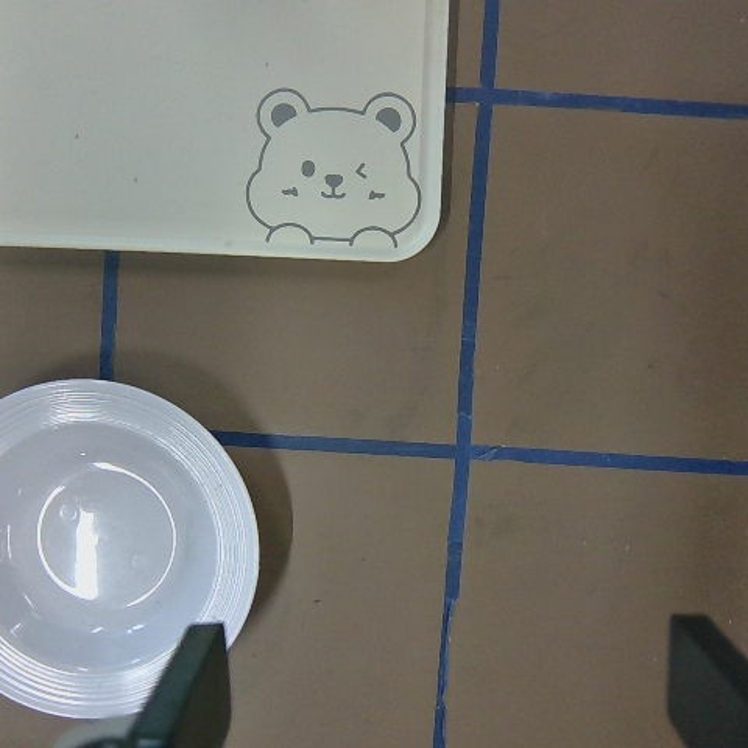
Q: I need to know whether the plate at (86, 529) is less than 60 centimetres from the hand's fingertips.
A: yep
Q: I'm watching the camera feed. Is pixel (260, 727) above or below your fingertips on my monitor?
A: below
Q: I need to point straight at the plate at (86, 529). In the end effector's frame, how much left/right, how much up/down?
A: 22.1 centimetres left; 7.9 centimetres down
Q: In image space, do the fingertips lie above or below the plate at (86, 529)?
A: below
